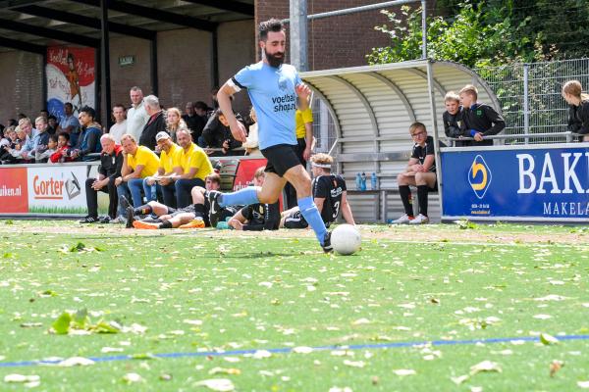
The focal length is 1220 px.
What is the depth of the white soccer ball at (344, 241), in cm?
1147.7
